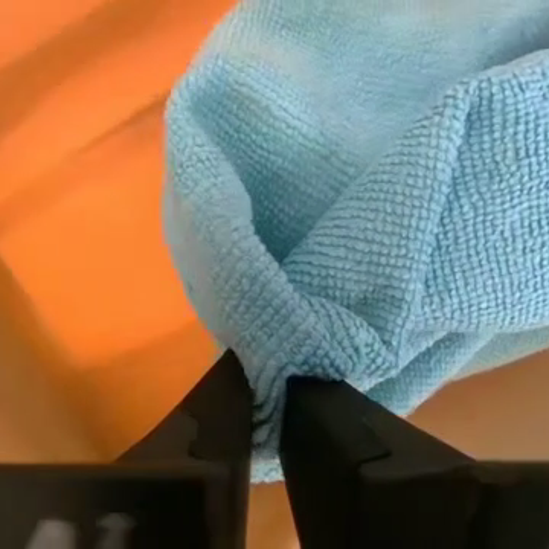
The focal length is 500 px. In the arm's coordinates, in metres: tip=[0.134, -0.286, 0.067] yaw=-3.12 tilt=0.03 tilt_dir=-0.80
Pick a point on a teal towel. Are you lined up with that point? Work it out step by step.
Teal towel: at (276, 359)
Going straight down, the gripper lands at: (244, 263)
Error right in the image ≈ 0.002 m
Error up in the image ≈ 0.012 m (measured parallel to the ground, though from here the point appears below the landing spot)
Image right, in the arm's axes = (cos(yaw), sin(yaw)) = (cos(-3.12), sin(-3.12)) = (-1.000, -0.022)
Image up, in the arm's axes = (-sin(yaw), cos(yaw)) = (0.022, -1.000)
Move = error right · image right + error up · image up = 0.002 · (-1.000, -0.022) + 0.012 · (0.022, -1.000) = (-0.002, -0.012) m
Goal = tip + move = (0.134, -0.286) + (-0.002, -0.012) = (0.132, -0.298) m
Distance to move = √((-0.002)² + (-0.012)²) = 0.012 m
Lined up (within 0.02 m)? 0.012 < 0.02, so yes
